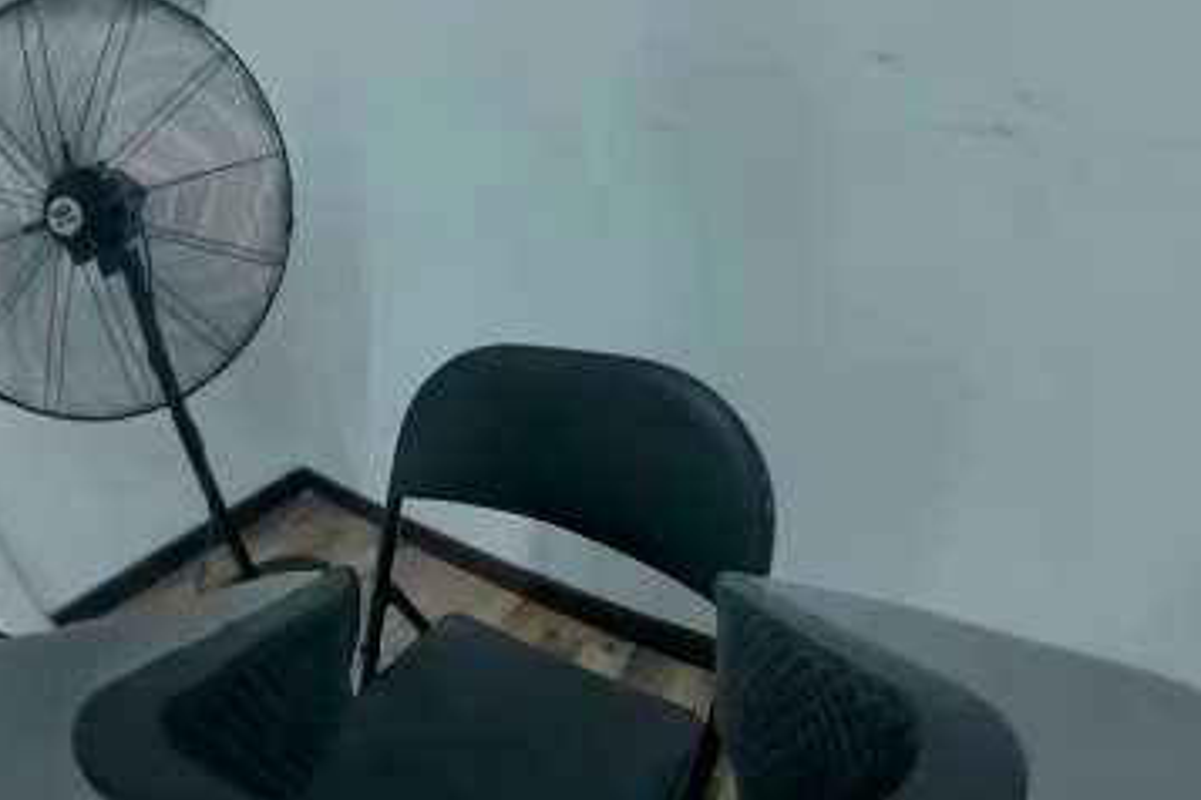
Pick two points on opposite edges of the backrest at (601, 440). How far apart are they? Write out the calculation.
Real span ≈ 17.8 cm
Edges: (575, 529), (626, 359)
Span in pixels = √((626 - 575)² + (529 - 359)²) = 177 px
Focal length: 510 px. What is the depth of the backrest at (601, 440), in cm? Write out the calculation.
Distance = focal length × real span / span in pixels = 510 × 17.8 / 177 = 51.3 cm
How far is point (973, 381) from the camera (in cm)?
50.4
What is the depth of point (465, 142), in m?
0.814
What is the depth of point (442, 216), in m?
0.895
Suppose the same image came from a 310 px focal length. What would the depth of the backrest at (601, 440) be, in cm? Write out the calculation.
Distance = focal length × real span / span in pixels = 310 × 17.8 / 177 = 31.2 cm
